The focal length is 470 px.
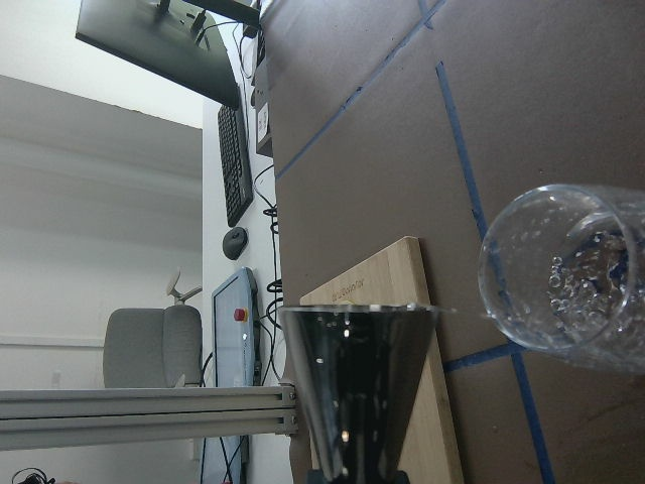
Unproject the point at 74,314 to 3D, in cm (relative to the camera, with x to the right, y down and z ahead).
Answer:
(-126.3, 35.2, 237.6)

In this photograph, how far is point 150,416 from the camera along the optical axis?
22.49 inches

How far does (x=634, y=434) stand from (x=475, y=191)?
24.0cm

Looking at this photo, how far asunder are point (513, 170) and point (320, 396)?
36.7cm

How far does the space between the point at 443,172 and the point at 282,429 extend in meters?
0.41

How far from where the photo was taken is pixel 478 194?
0.46m

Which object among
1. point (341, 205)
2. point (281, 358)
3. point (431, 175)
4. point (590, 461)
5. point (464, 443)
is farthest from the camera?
point (281, 358)

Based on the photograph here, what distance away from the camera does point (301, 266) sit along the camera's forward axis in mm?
734

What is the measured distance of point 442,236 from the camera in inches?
19.24

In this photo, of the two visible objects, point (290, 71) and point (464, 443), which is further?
point (290, 71)

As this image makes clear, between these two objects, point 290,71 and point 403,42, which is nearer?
point 403,42

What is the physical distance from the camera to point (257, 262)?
1.12m

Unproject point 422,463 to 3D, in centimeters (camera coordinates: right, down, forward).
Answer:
(9.5, 20.8, 44.6)

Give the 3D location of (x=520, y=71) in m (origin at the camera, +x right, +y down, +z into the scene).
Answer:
(0.183, -0.161, 0.433)

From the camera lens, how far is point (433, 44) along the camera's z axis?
54.2 centimetres

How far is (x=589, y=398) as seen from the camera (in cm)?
34.3

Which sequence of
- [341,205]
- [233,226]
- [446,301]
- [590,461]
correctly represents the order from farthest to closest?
[233,226]
[341,205]
[446,301]
[590,461]

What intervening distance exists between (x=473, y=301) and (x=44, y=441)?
0.48 meters

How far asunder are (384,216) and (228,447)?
2.409 feet

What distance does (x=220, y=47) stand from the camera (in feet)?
3.66

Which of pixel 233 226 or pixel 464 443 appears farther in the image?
pixel 233 226

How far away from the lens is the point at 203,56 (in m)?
1.02

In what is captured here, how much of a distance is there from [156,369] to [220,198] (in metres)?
1.08
